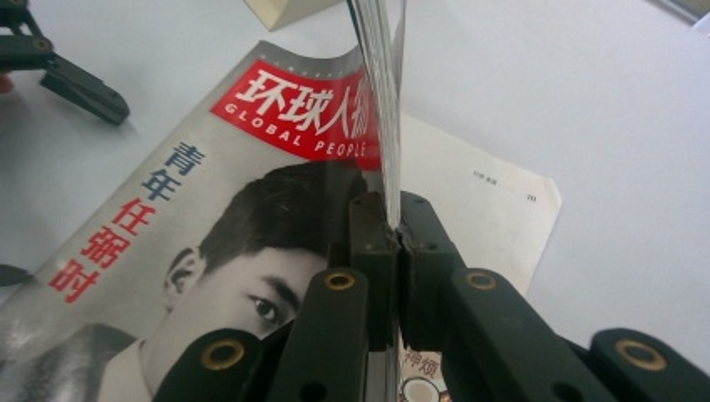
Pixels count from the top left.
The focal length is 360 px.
> distance from camera to the spot at pixel (643, 226)? In centimetres, please. No need to be exact.
It's 21 cm away.
> Tell me how far it is between the spot at pixel (519, 141) and the spot at pixel (158, 290). In centimetres, please. No need to be exact.
About 22 cm apart.
> how much further back is the spot at pixel (241, 42) compared to the spot at pixel (416, 282)
In centimetres, please. No need to be exact.
My estimate is 17 cm.
